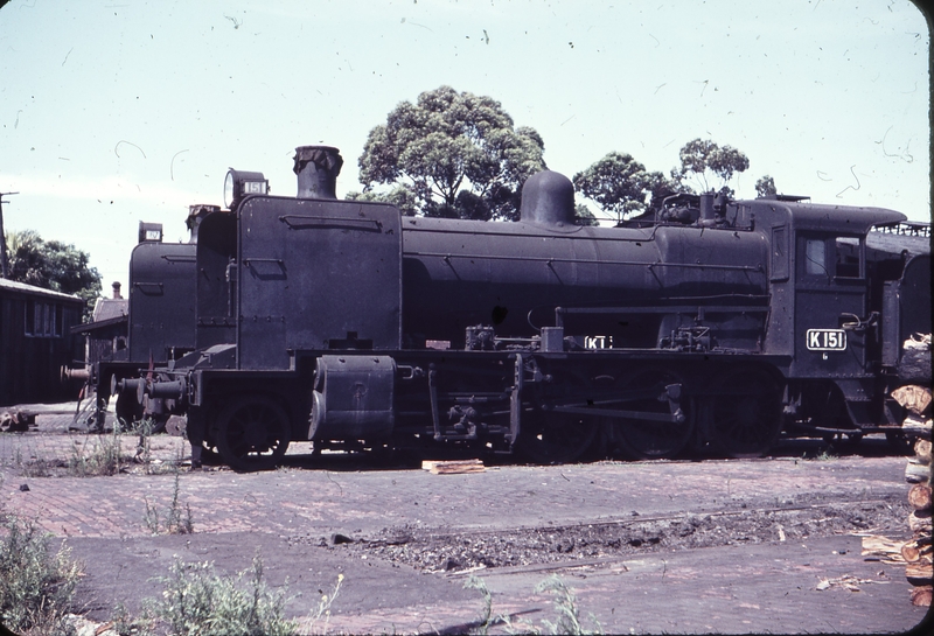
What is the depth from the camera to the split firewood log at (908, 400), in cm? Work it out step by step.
Edges: (891, 396), (931, 396)
True size across the line of sight ≈ 26.8 cm
Apparent size = 931 - 891 = 40 px
Focal length ≈ 920 px
Distance = focal length * true size / apparent size = 920 * 26.8 / 40 = 616.4 cm
